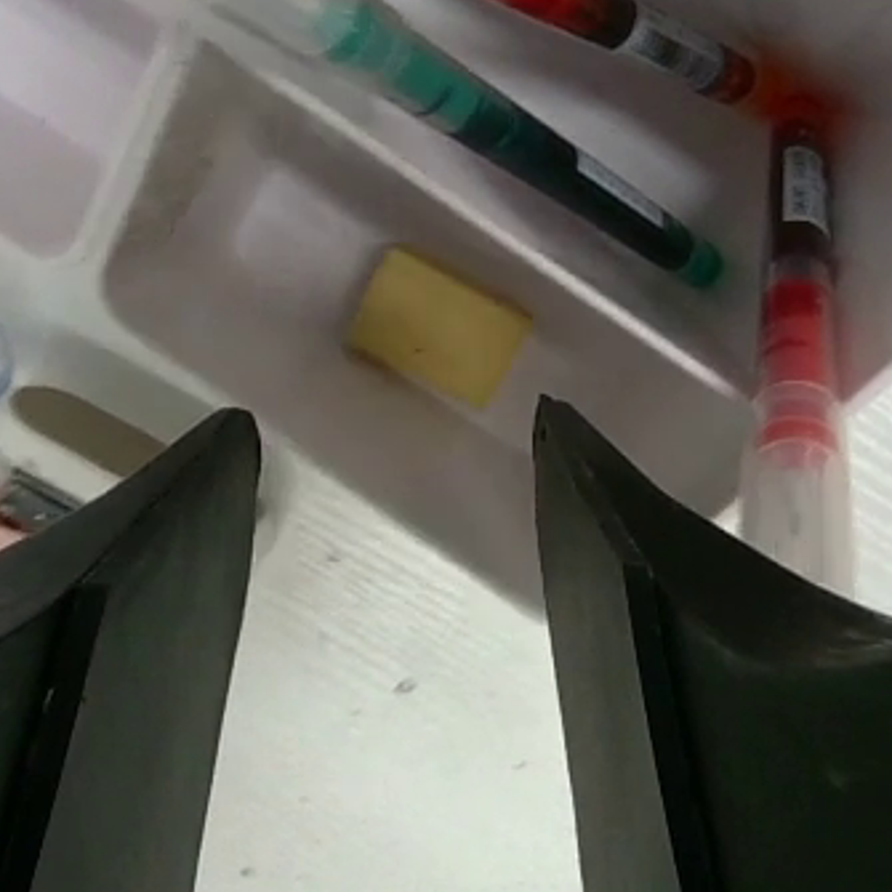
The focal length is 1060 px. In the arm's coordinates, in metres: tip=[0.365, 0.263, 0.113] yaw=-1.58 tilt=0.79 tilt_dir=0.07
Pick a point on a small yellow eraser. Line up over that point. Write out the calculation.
Small yellow eraser: at (430, 326)
Spot straight below the gripper: (432, 359)
Error right in the image ≈ -0.001 m
Error up in the image ≈ 0.006 m
Image right, in the arm's axes = (cos(yaw), sin(yaw)) = (cos(-1.58), sin(-1.58)) = (-0.009, -1.000)
Image up, in the arm's axes = (-sin(yaw), cos(yaw)) = (1.000, -0.009)
Move = error right × image right + error up × image up = -0.001 × (-0.009, -1.000) + 0.006 × (1.000, -0.009) = (0.006, 0.001) m
Goal = tip + move = (0.365, 0.263) + (0.006, 0.001) = (0.371, 0.264) m
Distance to move = √(0.006² + 0.001²) = 0.006 m
Lined up before moving (within 0.02 m)? 0.006 < 0.02, so yes
